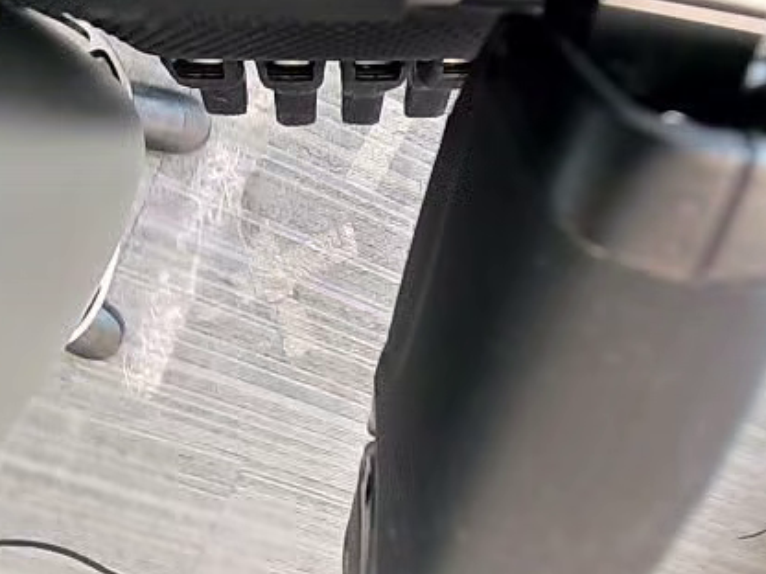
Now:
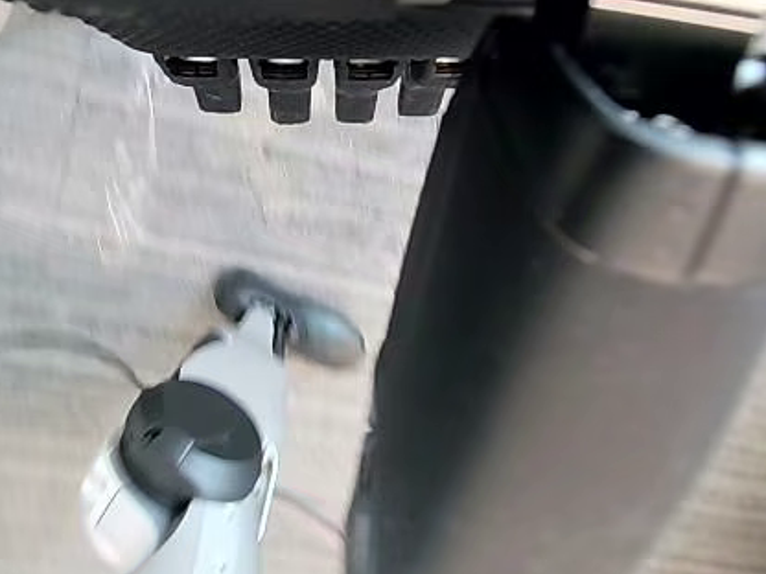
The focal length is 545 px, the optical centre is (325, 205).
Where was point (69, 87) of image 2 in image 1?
[134, 218]
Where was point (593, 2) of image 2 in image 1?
on the gripper
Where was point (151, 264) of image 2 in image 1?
[177, 386]
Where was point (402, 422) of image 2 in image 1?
on the gripper
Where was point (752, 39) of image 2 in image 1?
on the gripper
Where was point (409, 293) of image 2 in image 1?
on the gripper
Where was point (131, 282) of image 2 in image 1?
[154, 401]
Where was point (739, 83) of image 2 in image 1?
on the gripper
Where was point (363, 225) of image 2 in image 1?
hidden
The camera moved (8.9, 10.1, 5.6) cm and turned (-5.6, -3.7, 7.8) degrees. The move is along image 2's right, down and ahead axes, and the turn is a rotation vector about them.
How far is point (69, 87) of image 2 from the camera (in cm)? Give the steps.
Match in image 1: (134, 218)
Lens distortion: small
Without the rotation = (134, 218) rotated by (5.6, 3.7, -7.8) degrees = (172, 188)
Shift in x = 172 − 69 = 103 px
Pixels from centre = 172 − 325 = -153 px
Depth = (focal length × move right − pixels from centre × move ahead) / shift = (545 × 8.9 − (-153) × 5.6) / 103 = (4850.5 − (-856.8)) / 103 = 5707.3 / 103 = 55.4 cm
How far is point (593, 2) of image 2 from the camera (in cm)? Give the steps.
Match in image 1: it moves with the camera, so can't triangulate
Depth ≈ 4.5 cm
